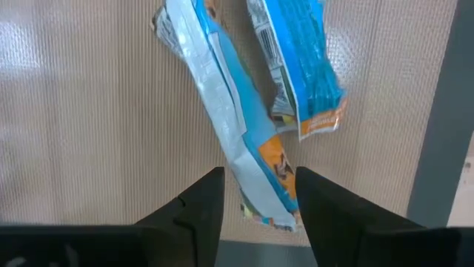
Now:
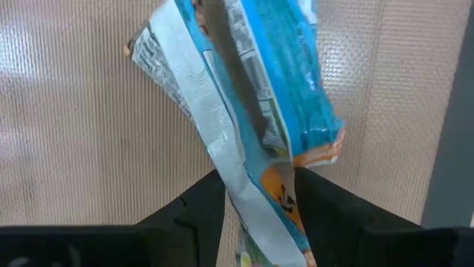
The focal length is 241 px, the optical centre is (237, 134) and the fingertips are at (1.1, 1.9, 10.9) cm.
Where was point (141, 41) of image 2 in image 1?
[161, 20]
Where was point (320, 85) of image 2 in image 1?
[325, 53]
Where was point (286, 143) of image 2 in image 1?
[295, 108]
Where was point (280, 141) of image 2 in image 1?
[289, 106]
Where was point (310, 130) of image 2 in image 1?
[316, 96]
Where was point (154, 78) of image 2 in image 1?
[175, 54]
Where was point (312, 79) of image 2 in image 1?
[319, 48]
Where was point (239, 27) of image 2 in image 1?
[255, 2]
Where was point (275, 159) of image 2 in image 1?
[281, 127]
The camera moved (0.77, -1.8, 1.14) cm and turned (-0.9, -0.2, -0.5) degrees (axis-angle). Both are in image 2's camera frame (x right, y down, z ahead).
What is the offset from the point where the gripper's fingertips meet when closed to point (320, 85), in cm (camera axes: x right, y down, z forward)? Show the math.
Match in image 1: (325, 53)
Lens distortion: small
Without the rotation = (325, 53) rotated by (0.9, 0.2, 0.5) degrees = (327, 49)
Disparity in y = 49 − 85 = -36 px
Pixels from centre = 49 − 134 = -85 px
Depth = (focal length × move down − pixels from centre × move ahead) / disparity = (241 × (-1.8) − (-85) × 1.14) / (-36) = (-433.8 − (-96.9)) / (-36) = -336.9 / (-36) = 9.4 cm
Right of the camera = (x − centre x) × depth / focal length = (320 − 237) × 9.4 / 241 = 3.2 cm
Down from the camera = (y − centre y) × depth / focal length = (85 − 134) × 9.4 / 241 = -1.9 cm
From the fingertips = (right, down, depth) − fingertips = (3.2, -1.9, 9.4) − (1.1, 1.9, 10.9) = (2.1, -3.8, -1.5) cm
Between the fingers? no
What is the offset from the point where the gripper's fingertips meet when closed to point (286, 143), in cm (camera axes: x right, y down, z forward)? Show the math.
Match in image 1: (295, 108)
Lens distortion: small
Without the rotation = (295, 108) rotated by (0.9, 0.2, 0.5) degrees = (296, 105)
Disparity in y = 105 − 143 = -38 px
Pixels from centre = 105 − 134 = -29 px
Depth = (focal length × move down − pixels from centre × move ahead) / disparity = (241 × (-1.8) − (-29) × 1.14) / (-38) = (-433.8 − (-33.06)) / (-38) = -400.74 / (-38) = 10.5 cm
Right of the camera = (x − centre x) × depth / focal length = (286 − 237) × 10.5 / 241 = 2.1 cm
Down from the camera = (y − centre y) × depth / focal length = (143 − 134) × 10.5 / 241 = 0.4 cm
From the fingertips = (right, down, depth) − fingertips = (2.1, 0.4, 10.5) − (1.1, 1.9, 10.9) = (1.0, -1.5, -0.4) cm
Between the fingers? maybe
